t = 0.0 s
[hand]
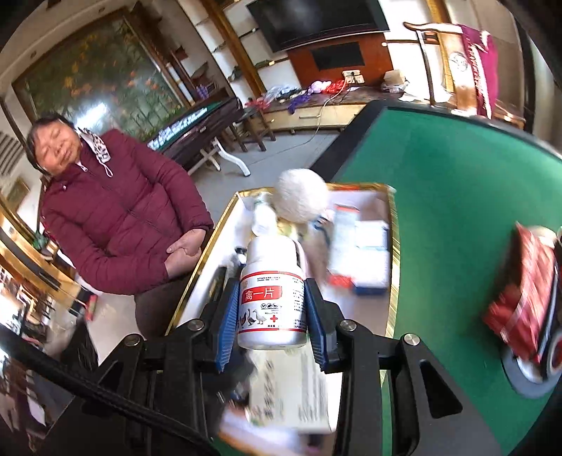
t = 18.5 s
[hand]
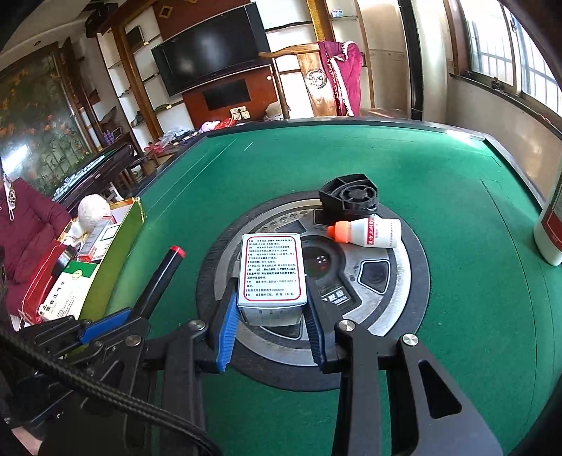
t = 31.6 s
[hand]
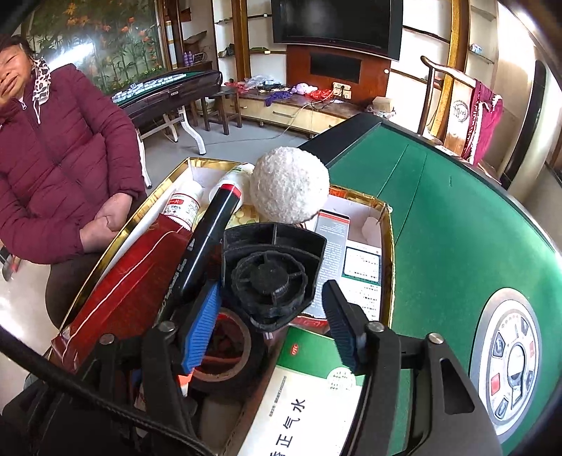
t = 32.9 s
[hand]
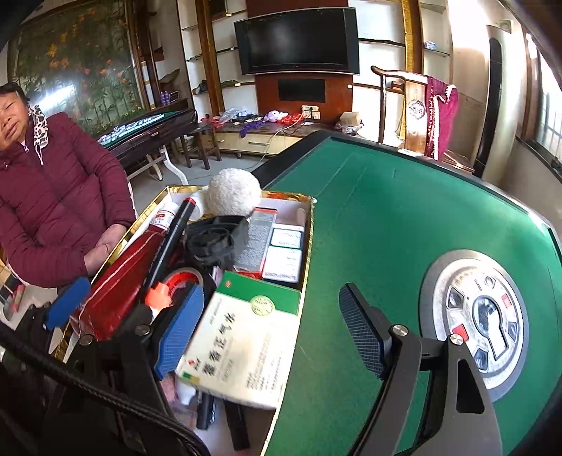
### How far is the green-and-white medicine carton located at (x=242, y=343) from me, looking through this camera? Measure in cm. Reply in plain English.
That's 12.8 cm.

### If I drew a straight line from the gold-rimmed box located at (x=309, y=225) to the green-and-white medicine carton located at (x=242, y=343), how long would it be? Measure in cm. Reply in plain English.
About 14.1 cm apart.

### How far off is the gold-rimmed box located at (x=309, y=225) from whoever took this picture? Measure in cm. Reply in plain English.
It's 22.7 cm away.

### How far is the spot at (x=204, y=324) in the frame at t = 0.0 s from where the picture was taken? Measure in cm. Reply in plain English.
Maybe 7.8 cm.

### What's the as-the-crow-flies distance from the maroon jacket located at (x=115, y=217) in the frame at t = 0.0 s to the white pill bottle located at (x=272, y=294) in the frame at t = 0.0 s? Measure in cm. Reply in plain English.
Estimated: 53.7 cm.

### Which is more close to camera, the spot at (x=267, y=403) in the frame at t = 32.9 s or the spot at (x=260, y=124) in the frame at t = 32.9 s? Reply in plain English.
The spot at (x=267, y=403) in the frame at t = 32.9 s, I think.

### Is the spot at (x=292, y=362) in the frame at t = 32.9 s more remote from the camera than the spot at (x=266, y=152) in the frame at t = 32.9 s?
No

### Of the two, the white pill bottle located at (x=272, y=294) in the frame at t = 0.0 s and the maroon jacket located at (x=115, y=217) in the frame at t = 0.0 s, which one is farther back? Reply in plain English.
The maroon jacket, I'd say.

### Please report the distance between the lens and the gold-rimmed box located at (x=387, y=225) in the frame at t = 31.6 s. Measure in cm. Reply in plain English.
Close to 16.7 cm.

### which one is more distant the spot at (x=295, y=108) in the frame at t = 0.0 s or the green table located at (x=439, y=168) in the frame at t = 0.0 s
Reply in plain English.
The spot at (x=295, y=108) in the frame at t = 0.0 s, by depth.

